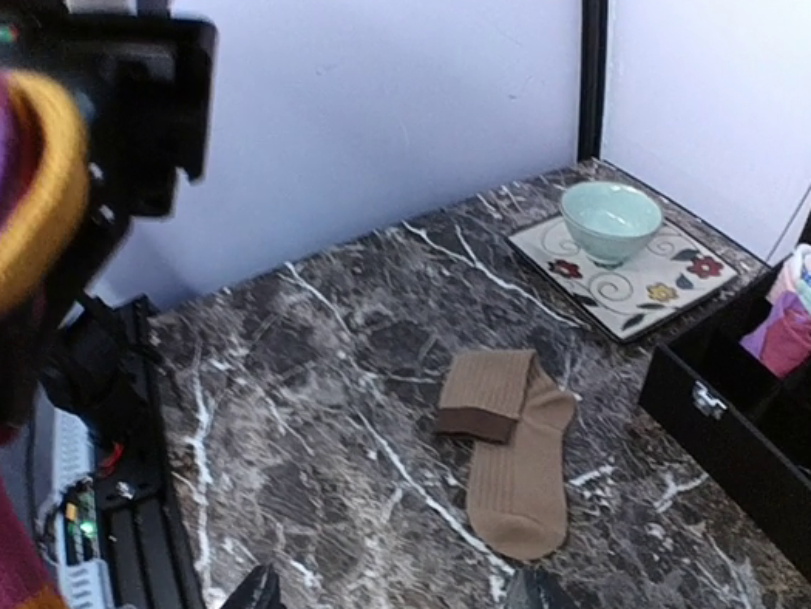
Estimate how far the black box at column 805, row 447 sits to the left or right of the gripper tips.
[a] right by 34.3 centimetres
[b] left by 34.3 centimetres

[a] right by 34.3 centimetres

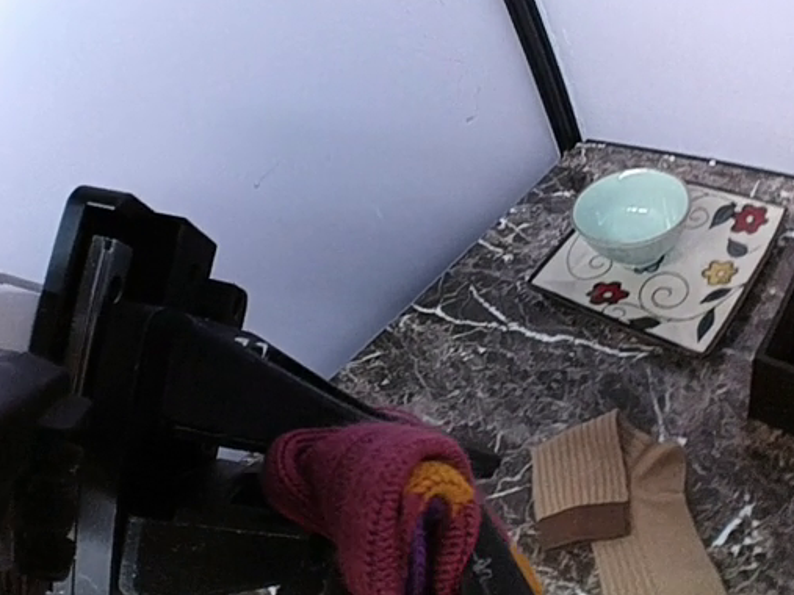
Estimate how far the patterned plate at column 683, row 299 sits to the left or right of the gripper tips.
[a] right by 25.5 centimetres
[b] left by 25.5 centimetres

[a] right by 25.5 centimetres

